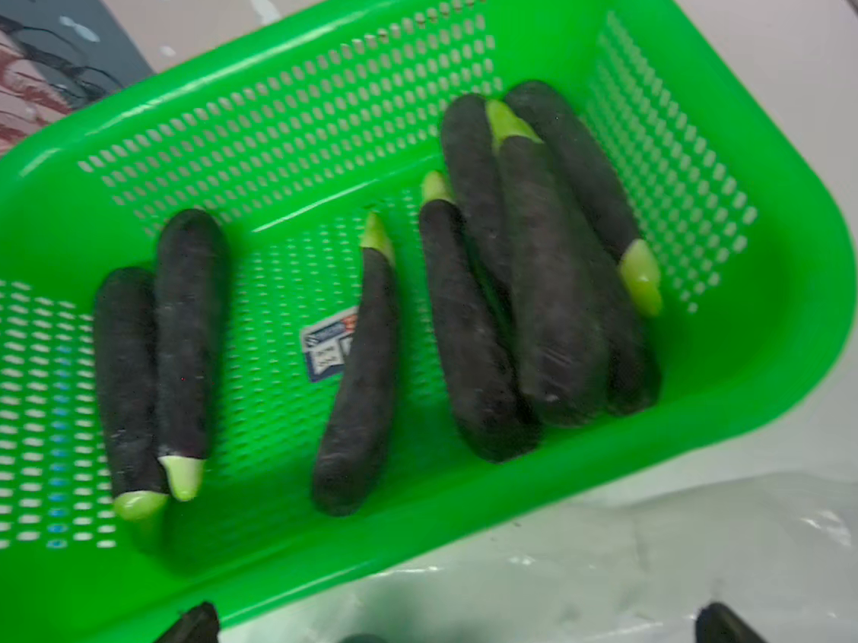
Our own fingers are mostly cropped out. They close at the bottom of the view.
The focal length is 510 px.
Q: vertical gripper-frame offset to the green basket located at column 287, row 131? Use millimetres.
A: That's 56 mm up, gripper frame.
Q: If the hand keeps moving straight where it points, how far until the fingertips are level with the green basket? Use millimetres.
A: 259 mm.
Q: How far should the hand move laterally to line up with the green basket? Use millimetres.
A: For the green basket: 103 mm left.
